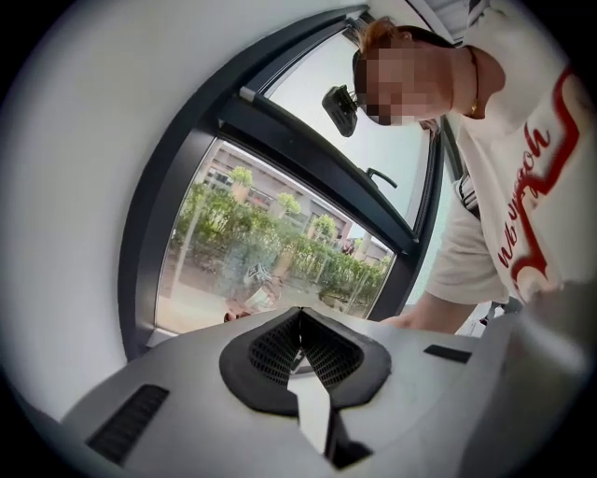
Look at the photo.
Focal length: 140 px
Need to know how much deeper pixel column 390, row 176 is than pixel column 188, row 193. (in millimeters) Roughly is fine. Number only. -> 223
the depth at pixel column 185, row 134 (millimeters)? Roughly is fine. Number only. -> 155
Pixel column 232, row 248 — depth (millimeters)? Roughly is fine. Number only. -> 381
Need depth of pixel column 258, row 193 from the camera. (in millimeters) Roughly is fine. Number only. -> 373
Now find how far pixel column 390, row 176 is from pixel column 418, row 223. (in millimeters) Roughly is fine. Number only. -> 270
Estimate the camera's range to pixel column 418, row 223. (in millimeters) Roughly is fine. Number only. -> 556
